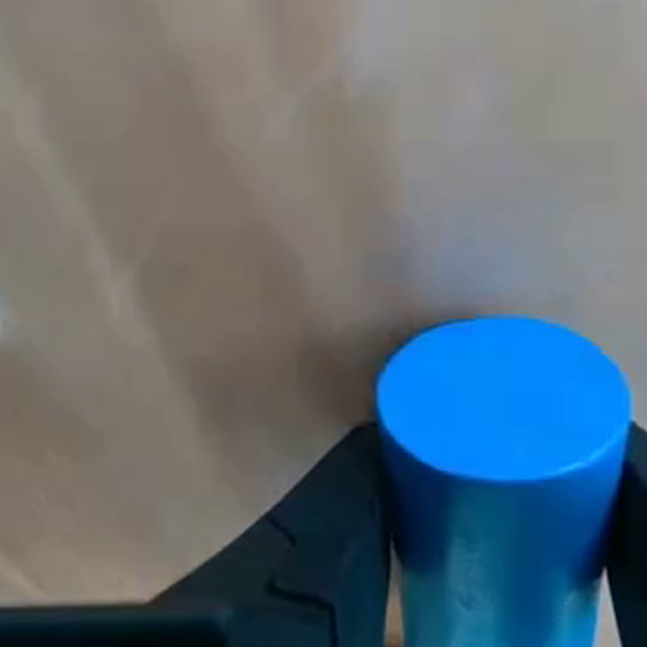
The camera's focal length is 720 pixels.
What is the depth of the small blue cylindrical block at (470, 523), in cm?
8.5
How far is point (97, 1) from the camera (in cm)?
7.6
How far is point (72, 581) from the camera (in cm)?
12.1
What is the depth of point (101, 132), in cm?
8.4
